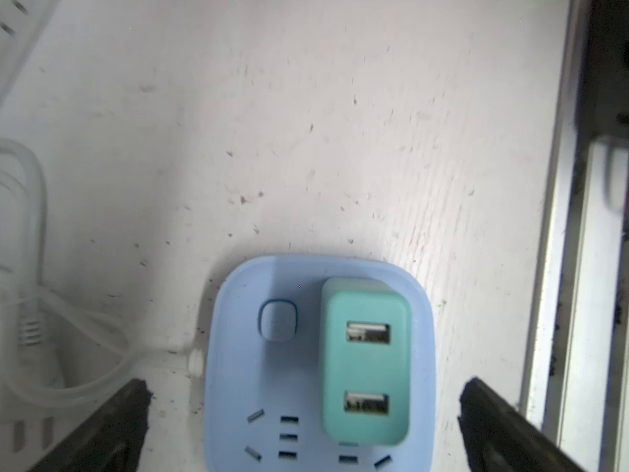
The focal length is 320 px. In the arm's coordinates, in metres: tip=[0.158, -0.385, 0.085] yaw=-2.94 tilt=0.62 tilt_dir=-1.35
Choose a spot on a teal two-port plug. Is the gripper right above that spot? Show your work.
Teal two-port plug: at (365, 361)
Spot straight below the gripper: (301, 356)
Offset right in the picture ≈ 0.018 m
Offset up in the picture ≈ 0.011 m
Picture right, in the arm's axes = (cos(yaw), sin(yaw)) = (cos(-2.94), sin(-2.94)) = (-0.980, -0.200)
Picture up, in the arm's axes = (-sin(yaw), cos(yaw)) = (0.200, -0.980)
Move = offset right × picture right + offset up × picture up = 0.018 × (-0.980, -0.200) + 0.011 × (0.200, -0.980) = (-0.015, -0.014) m
Goal = tip + move = (0.158, -0.385) + (-0.015, -0.014) = (0.143, -0.399) m
Length of the move = √((-0.015)² + (-0.014)²) = 0.021 m
Lined up (within 0.02 m)? 0.021 ≥ 0.02, so no
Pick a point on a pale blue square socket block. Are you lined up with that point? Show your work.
Pale blue square socket block: at (244, 387)
Spot straight below the gripper: (301, 356)
Offset right in the picture ≈ -0.024 m
Offset up in the picture ≈ -0.011 m
Picture right, in the arm's axes = (cos(yaw), sin(yaw)) = (cos(-2.94), sin(-2.94)) = (-0.980, -0.200)
Picture up, in the arm's axes = (-sin(yaw), cos(yaw)) = (0.200, -0.980)
Move = offset right × picture right + offset up × picture up = -0.024 × (-0.980, -0.200) + (-0.011) × (0.200, -0.980) = (0.021, 0.016) m
Goal = tip + move = (0.158, -0.385) + (0.021, 0.016) = (0.179, -0.369) m
Length of the move = √(0.021² + 0.016²) = 0.026 m
Lined up (within 0.02 m)? 0.026 ≥ 0.02, so no
